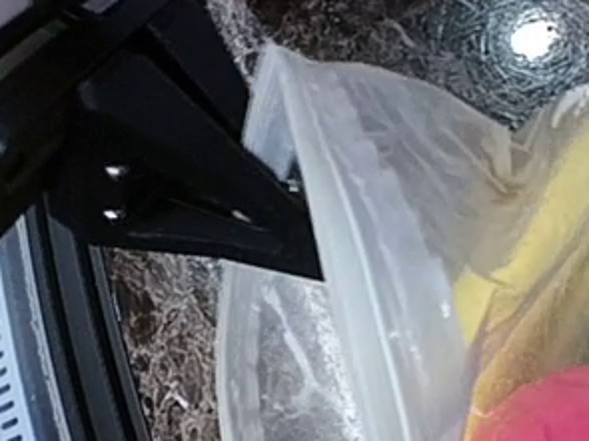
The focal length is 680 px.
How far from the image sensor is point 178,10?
6.92 inches

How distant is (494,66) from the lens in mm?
295

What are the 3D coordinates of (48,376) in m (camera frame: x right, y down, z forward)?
(-0.147, 0.093, 0.384)

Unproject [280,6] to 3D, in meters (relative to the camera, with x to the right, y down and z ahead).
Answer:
(-0.009, -0.115, 0.359)

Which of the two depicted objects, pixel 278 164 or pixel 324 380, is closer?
pixel 278 164

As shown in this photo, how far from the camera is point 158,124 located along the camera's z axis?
161 millimetres

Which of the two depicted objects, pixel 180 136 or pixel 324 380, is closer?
pixel 180 136

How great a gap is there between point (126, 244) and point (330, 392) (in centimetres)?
13.7

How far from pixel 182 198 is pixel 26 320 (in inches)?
10.40

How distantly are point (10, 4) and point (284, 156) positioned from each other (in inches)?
3.08

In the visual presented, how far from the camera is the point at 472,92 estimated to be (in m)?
0.298

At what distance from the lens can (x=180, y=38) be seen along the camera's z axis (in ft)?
0.565

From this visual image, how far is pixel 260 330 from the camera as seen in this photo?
313 millimetres

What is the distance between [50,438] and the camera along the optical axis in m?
0.378

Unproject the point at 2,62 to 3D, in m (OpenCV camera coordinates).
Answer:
(-0.070, -0.035, 0.149)

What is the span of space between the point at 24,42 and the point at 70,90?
0.019 meters

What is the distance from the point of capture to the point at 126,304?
368 mm

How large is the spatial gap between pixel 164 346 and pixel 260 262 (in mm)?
181

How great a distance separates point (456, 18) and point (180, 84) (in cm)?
18.4

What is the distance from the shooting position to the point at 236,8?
1.223 feet
